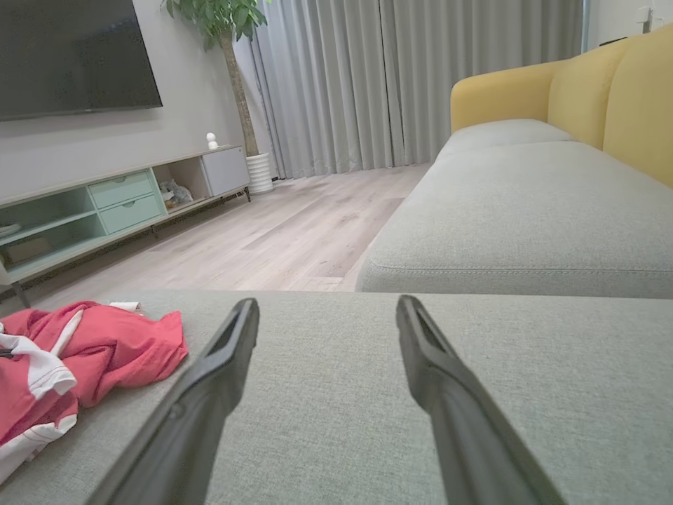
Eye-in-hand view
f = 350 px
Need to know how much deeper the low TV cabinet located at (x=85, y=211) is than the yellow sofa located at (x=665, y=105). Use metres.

1.09

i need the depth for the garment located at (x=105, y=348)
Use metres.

0.28

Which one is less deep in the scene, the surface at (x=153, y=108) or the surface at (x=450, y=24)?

surface at (x=153, y=108)

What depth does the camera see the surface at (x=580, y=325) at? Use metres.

0.28

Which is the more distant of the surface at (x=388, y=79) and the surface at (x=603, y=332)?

surface at (x=388, y=79)

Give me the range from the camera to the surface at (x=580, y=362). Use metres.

0.23

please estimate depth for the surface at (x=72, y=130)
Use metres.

2.11

